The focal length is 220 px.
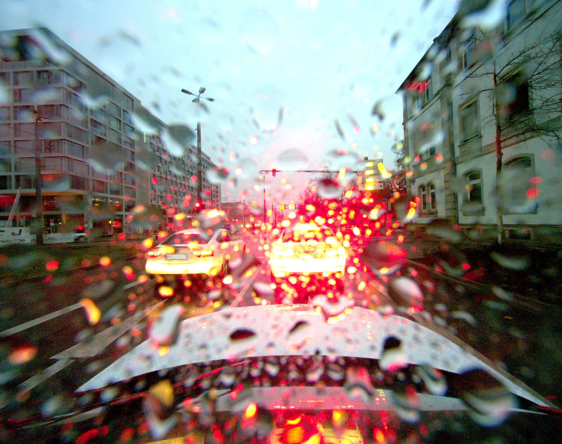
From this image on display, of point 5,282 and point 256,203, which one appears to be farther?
point 256,203

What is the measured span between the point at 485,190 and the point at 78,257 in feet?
66.0

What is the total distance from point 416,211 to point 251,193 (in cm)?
3671

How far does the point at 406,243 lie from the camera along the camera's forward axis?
12797 mm

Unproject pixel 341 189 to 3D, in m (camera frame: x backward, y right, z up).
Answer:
(-16.59, 4.59, 2.40)

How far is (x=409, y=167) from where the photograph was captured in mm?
14804

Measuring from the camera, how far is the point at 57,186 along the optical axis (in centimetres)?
4177

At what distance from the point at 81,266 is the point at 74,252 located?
9.10 m

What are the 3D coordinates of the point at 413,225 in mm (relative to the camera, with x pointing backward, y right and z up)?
(-17325, 10575, -292)

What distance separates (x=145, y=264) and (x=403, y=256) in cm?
865

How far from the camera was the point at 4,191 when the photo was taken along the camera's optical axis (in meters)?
42.3

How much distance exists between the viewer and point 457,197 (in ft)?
41.5

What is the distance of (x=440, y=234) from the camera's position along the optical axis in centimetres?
1405

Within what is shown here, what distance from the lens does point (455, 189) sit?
12.7 meters

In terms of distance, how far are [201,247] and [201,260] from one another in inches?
11.5

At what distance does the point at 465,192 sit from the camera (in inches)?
475

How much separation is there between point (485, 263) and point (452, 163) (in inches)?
390

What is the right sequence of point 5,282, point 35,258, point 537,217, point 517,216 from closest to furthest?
1. point 5,282
2. point 537,217
3. point 517,216
4. point 35,258

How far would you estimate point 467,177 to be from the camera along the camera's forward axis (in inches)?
472

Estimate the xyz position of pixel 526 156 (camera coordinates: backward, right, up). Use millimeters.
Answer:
(-8692, 10078, 2653)

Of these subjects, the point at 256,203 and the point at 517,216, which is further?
the point at 256,203

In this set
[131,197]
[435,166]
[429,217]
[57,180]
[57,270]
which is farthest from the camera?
[131,197]

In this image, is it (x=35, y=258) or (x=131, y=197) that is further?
(x=131, y=197)
